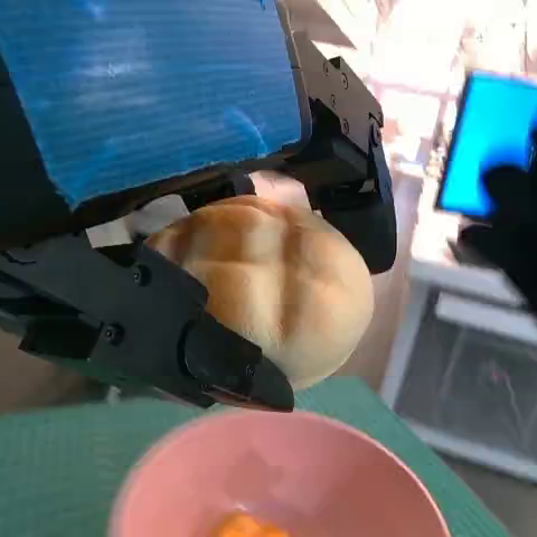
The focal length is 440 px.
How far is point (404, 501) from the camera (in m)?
0.305
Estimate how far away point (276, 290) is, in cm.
13.1
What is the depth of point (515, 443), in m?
1.270
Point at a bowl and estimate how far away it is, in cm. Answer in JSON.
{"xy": [307, 474], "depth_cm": 33.7}
